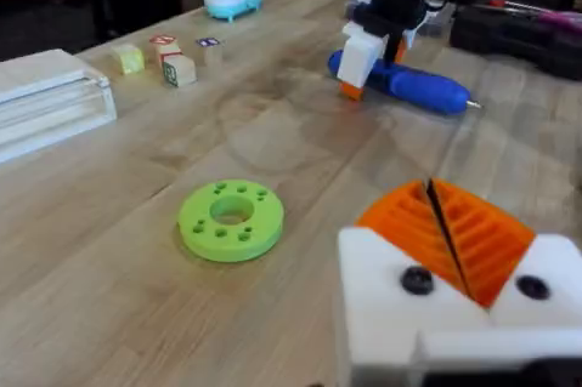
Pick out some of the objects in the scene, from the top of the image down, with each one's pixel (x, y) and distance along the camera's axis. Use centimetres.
- wooden letter block: [165, 46], 61.6 cm
- wooden letter block: [209, 53], 63.5 cm
- wooden letter block: [129, 57], 59.9 cm
- wooden letter block: [179, 70], 57.7 cm
- green plastic disc: [225, 220], 39.3 cm

